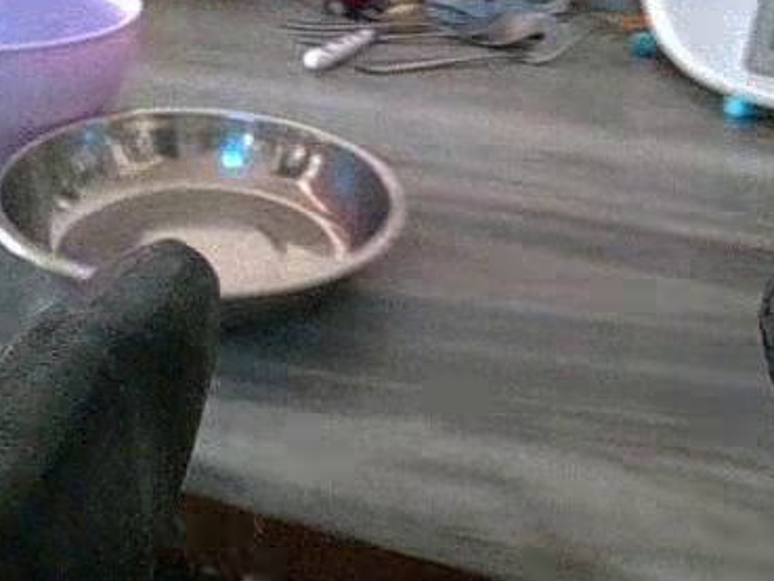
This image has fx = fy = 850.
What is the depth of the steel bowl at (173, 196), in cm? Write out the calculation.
Physical span ≈ 13.6 cm
Edge pixels: (9, 158), (386, 247)
Span in pixels = √((386 − 9)² + (247 − 158)²) = 387 px
Distance = focal length × physical span / span in pixels = 850 × 13.6 / 387 = 29.9 cm
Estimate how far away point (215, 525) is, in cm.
22.8
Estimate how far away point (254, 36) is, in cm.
54.7
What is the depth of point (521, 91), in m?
0.530
